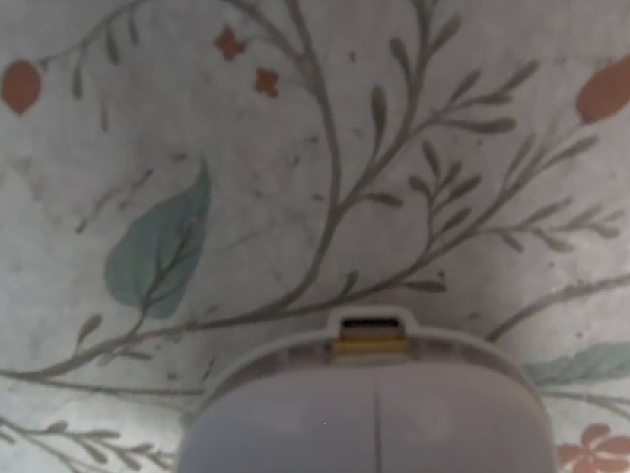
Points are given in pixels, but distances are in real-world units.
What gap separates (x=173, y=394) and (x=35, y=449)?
39 mm

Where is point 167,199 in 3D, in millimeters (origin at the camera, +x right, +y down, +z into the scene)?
(-23, -5, 83)

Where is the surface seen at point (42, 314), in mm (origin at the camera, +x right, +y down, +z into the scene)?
(-49, 13, 98)

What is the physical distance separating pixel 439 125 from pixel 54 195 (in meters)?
0.06

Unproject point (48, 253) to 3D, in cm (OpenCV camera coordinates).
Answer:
(-4.5, 0.3, 9.1)

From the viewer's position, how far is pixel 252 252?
8.5 centimetres

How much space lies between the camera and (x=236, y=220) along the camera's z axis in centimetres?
8.3

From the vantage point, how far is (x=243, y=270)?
0.09 meters

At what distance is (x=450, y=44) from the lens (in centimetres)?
6.6

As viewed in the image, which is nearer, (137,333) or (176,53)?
(176,53)

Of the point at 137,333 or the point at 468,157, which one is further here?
the point at 137,333

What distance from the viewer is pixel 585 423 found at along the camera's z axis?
90 millimetres

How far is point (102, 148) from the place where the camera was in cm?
8.0

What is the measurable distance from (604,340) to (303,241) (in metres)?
0.05

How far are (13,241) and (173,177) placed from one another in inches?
1.27

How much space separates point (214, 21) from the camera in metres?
0.07

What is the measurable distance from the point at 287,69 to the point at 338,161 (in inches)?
0.55

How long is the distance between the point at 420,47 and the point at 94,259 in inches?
2.46

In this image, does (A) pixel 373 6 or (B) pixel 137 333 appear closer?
(A) pixel 373 6

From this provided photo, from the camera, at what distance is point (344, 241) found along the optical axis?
81mm

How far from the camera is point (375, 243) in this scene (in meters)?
0.08
